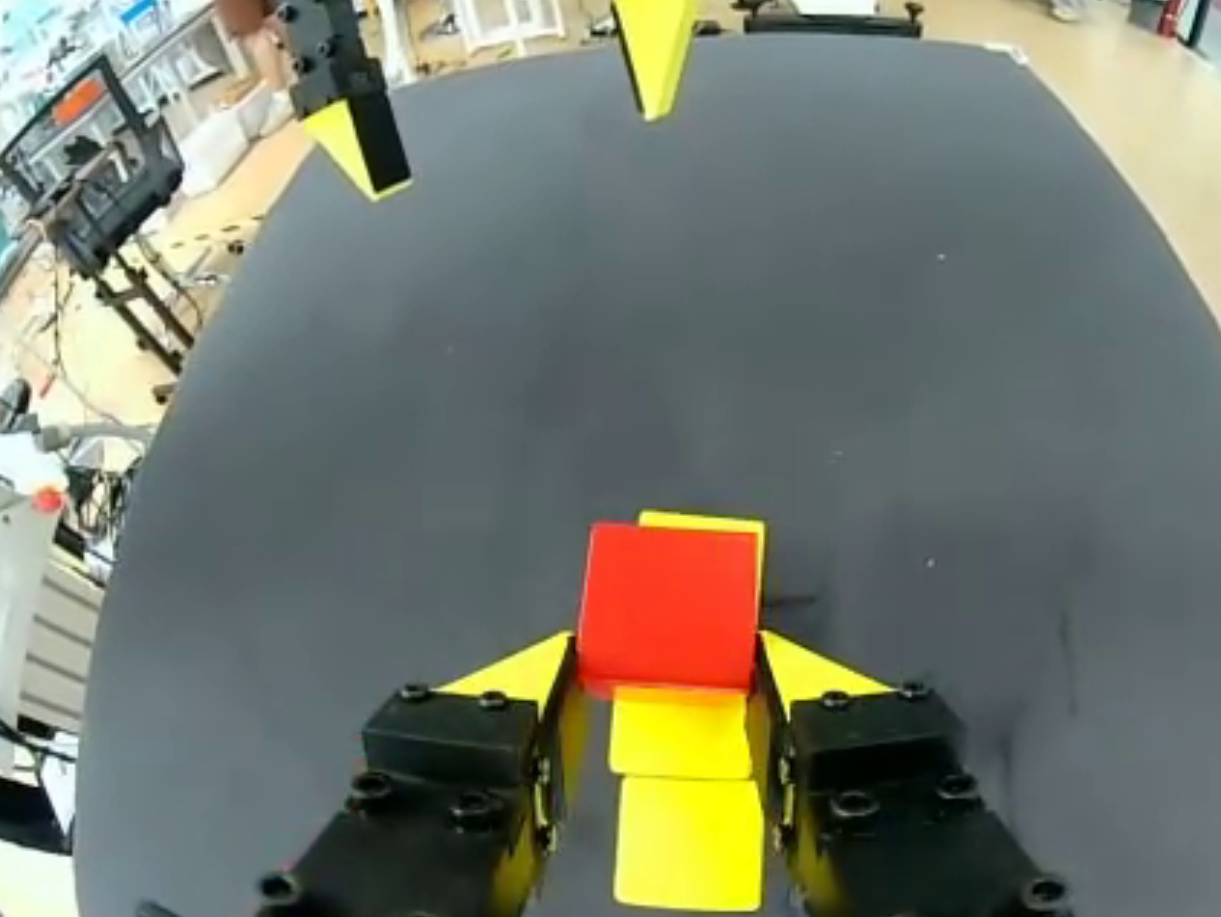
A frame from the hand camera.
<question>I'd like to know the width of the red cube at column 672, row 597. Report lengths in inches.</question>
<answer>Maybe 1.2 inches.</answer>
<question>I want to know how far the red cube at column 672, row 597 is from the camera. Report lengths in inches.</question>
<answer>Around 4.1 inches.</answer>
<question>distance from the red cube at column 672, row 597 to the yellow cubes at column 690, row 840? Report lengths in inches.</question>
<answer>That's roughly 2.2 inches.</answer>
